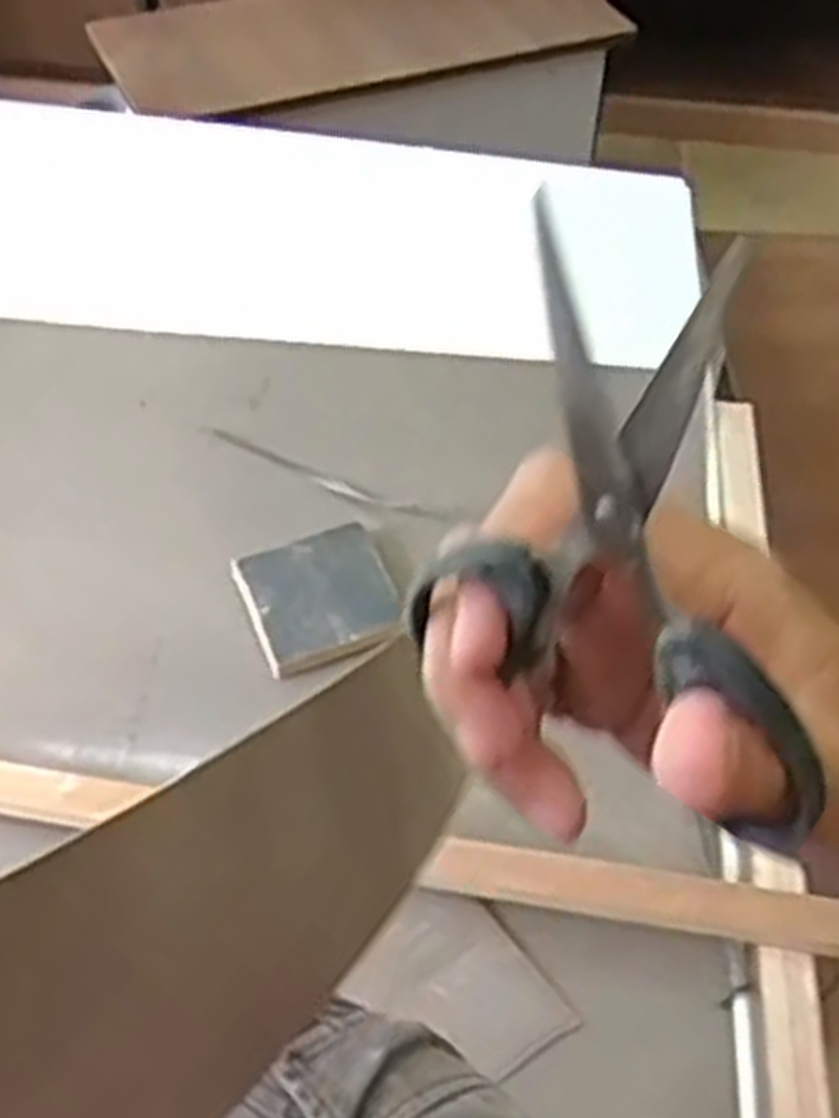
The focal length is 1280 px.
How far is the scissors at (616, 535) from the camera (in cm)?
22.1
